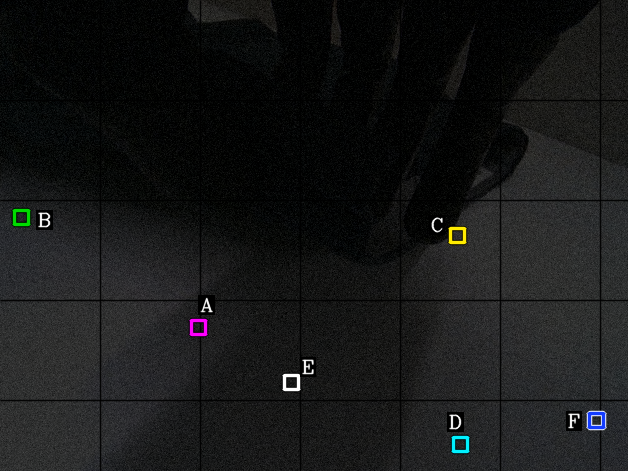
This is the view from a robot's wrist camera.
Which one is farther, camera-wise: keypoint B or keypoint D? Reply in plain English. I'd go with keypoint B.
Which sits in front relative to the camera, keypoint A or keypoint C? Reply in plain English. Keypoint A sits closer.
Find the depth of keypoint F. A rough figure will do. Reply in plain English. Around 15 centimetres.
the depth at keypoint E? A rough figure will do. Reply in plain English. About 13 centimetres from the camera.
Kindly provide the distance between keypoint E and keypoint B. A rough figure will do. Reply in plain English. About 13 centimetres, straight-line.
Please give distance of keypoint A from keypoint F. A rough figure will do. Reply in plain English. Roughly 16 centimetres in a straight line.
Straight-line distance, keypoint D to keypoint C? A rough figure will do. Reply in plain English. About 14 centimetres apart.
